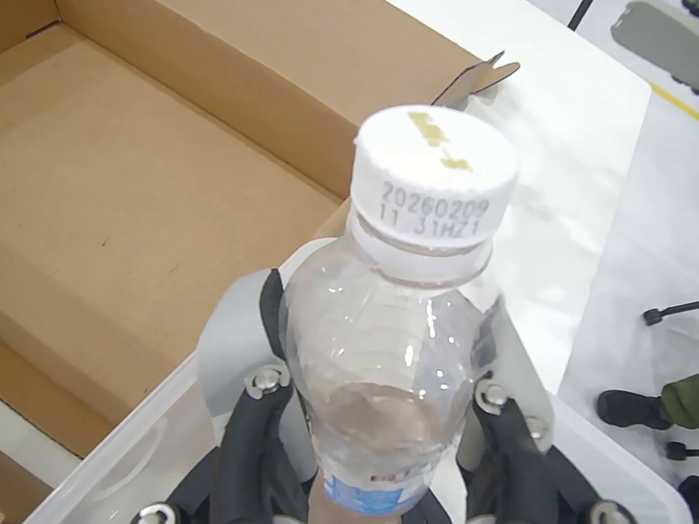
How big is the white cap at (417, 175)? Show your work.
True span ≈ 3.2 cm
Endpoints: (353, 169), (514, 185)
Span in pixels = √((514 − 353)² + (185 − 169)²) = 162 px
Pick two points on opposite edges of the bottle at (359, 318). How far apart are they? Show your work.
True span ≈ 6.0 cm
Endpoints: (285, 305), (494, 343)
Span in pixels = √((494 − 285)² + (343 − 305)²) = 212 px
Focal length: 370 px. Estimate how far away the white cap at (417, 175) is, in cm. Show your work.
Depth = focal length × true span ÷ span in pixels = 370 × 3.2 ÷ 162 = 7.3 cm
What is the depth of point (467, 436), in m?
0.10
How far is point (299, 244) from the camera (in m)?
0.26
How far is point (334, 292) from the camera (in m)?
0.10
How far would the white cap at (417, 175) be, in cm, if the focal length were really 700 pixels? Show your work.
Depth = focal length × true span ÷ span in pixels = 700 × 3.2 ÷ 162 = 13.8 cm
